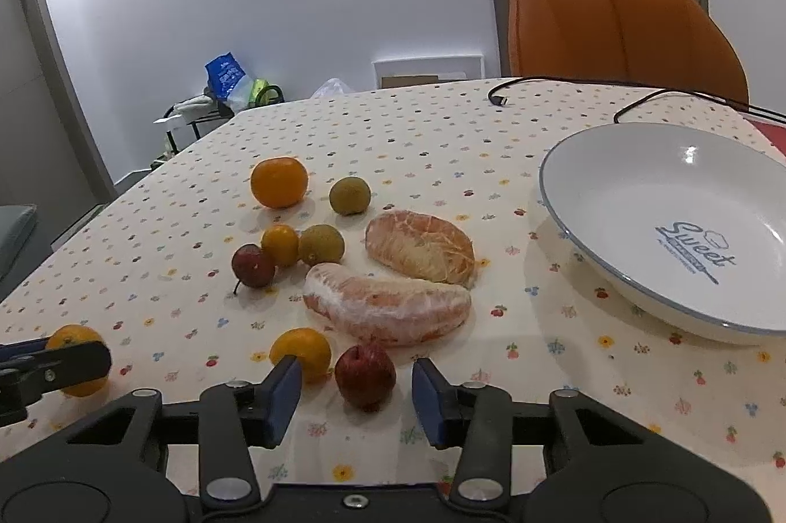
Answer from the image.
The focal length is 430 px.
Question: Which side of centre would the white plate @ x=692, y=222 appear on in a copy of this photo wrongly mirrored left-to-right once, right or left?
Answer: Left.

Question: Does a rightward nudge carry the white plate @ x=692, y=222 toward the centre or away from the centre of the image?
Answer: Away from the centre.

